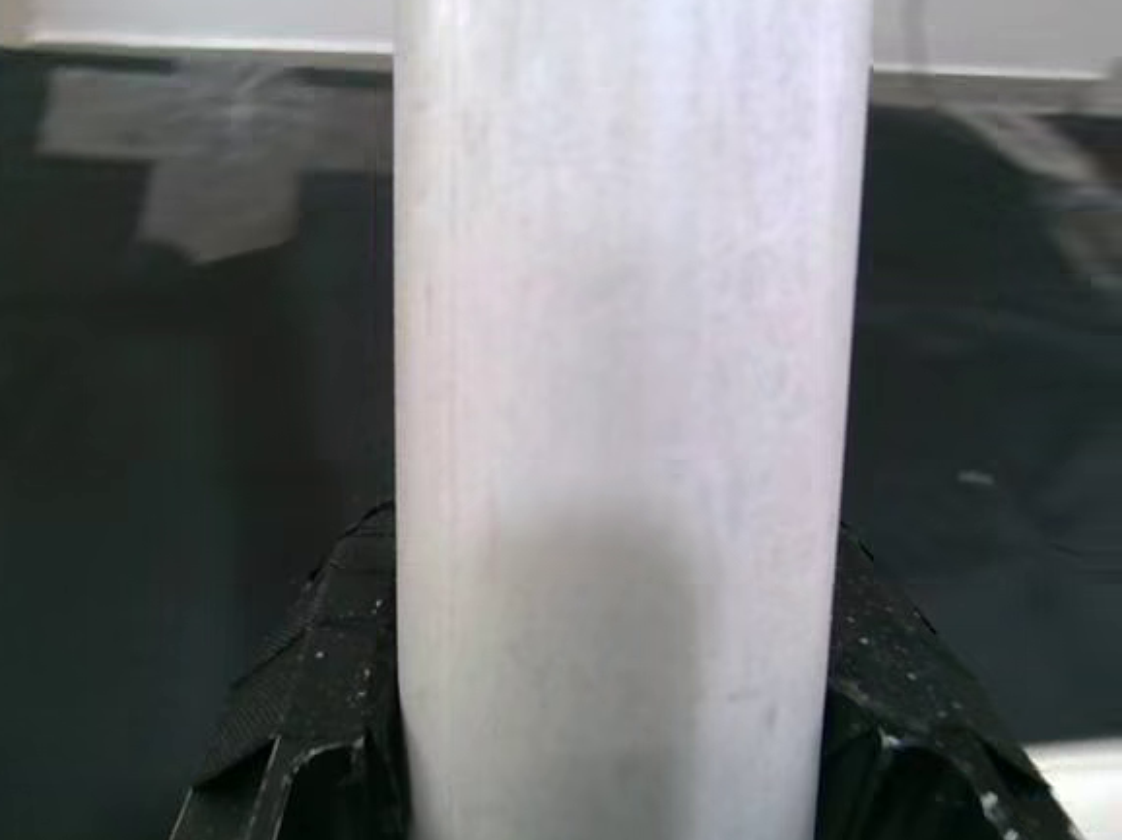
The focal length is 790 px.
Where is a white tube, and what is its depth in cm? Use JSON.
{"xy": [631, 138], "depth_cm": 5.4}
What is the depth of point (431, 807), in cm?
6.2
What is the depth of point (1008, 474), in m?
0.303
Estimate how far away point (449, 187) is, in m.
0.058
